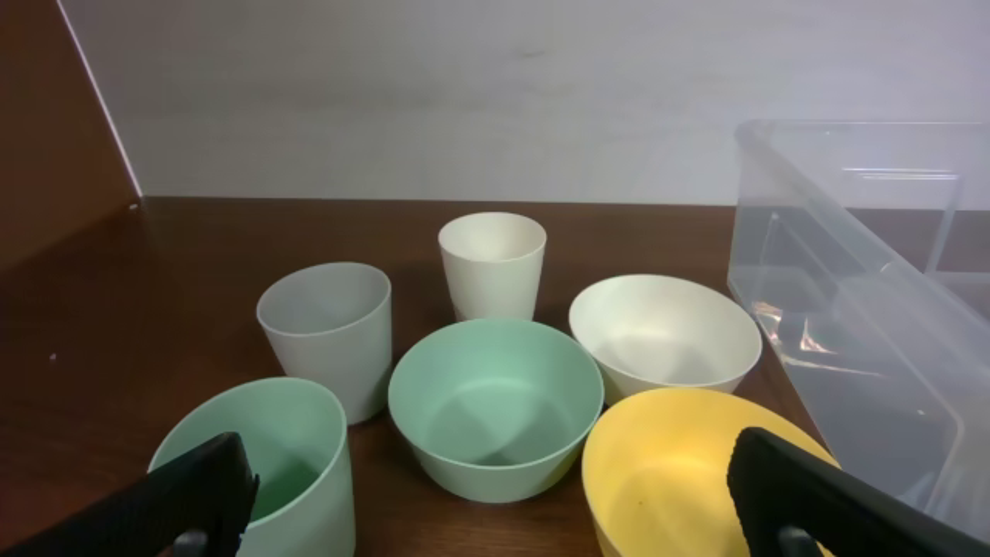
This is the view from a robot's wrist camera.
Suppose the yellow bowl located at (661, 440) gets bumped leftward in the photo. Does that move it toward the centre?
yes
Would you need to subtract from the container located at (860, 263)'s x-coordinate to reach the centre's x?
yes
